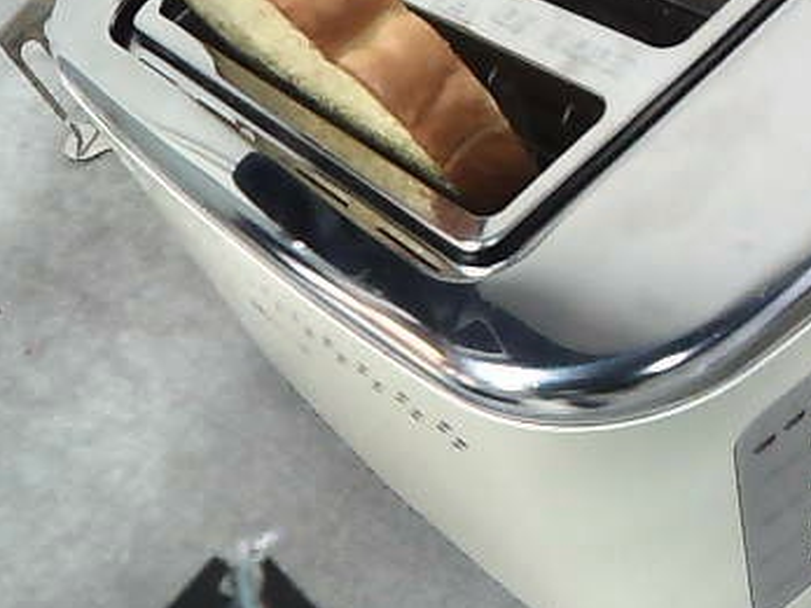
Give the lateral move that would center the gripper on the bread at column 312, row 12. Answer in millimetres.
right: 11 mm
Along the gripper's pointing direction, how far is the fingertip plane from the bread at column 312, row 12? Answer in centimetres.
approximately 10.0 cm
